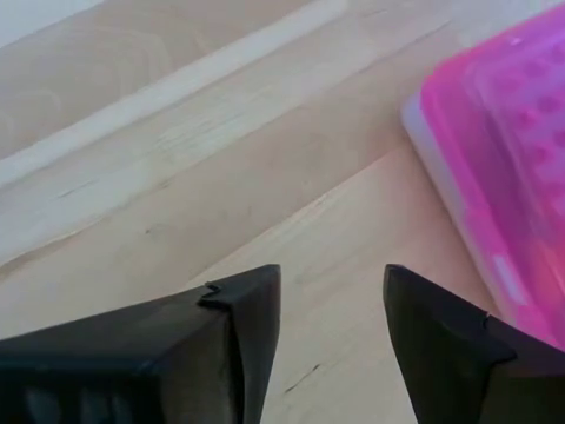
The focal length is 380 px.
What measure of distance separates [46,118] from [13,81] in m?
0.021

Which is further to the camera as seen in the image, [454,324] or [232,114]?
[232,114]

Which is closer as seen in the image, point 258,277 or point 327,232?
point 258,277

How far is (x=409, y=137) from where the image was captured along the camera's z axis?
21.8 centimetres

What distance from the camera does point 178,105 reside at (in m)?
0.189

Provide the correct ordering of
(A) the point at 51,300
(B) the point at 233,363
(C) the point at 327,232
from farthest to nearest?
1. (C) the point at 327,232
2. (A) the point at 51,300
3. (B) the point at 233,363

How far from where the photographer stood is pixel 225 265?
0.186 metres

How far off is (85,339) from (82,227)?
0.465 ft

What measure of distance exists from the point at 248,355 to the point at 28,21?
7.56 inches

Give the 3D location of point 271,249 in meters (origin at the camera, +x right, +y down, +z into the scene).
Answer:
(-0.006, 0.019, 0.193)

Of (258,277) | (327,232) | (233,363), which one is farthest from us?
(327,232)

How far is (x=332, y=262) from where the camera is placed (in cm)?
20.0

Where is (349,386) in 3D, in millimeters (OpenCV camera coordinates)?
(34, 90, 195)

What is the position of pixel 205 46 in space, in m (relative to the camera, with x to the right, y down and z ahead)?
(-0.039, -0.084, 0.194)

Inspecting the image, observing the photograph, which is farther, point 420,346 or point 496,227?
point 496,227

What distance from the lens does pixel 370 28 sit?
8.54 inches

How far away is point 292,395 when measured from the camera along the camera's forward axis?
7.39 inches

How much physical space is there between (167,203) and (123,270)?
0.037 metres

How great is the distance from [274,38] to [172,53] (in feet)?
0.178

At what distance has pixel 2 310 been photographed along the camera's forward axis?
16.0cm

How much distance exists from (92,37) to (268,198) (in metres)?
0.116

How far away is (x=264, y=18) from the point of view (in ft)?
0.666

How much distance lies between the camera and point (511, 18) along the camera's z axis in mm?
239
